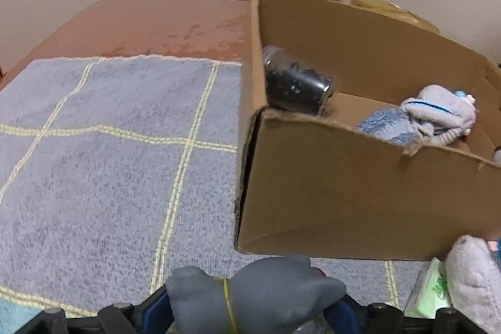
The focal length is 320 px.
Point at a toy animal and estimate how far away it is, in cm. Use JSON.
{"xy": [255, 303], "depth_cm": 12.4}
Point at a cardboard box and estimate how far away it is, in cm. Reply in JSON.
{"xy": [383, 200], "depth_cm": 14.7}
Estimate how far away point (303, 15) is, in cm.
26.1
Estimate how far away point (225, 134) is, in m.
0.27
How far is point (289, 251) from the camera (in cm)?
19.6
